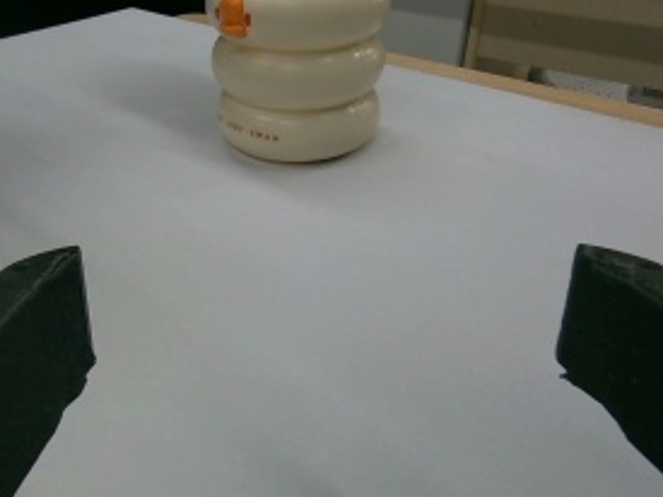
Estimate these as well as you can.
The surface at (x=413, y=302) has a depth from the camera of 220 mm.
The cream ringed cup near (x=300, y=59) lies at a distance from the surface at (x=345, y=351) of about 158 mm.
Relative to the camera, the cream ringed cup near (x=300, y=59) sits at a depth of 272 mm.
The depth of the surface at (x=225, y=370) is 186 mm.
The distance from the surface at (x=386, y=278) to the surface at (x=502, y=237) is 66 mm.
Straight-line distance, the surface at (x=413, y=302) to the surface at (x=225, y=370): 82 mm.
